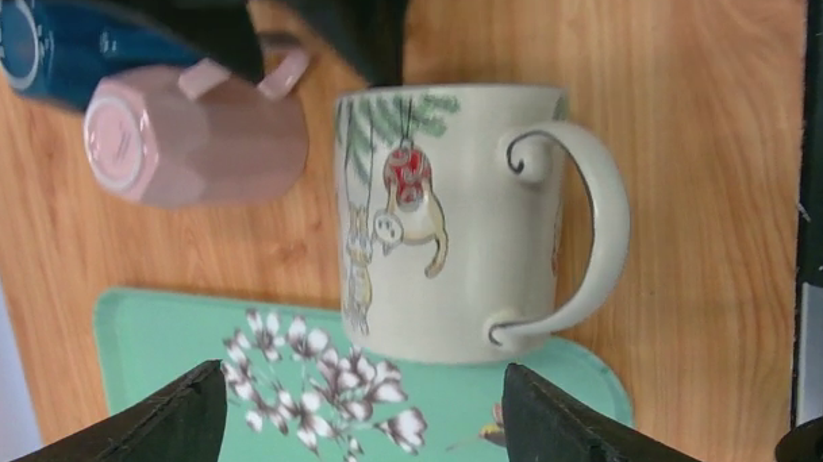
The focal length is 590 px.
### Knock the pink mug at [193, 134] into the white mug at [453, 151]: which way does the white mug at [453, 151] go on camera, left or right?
right

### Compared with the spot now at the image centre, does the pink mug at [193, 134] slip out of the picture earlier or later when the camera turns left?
later

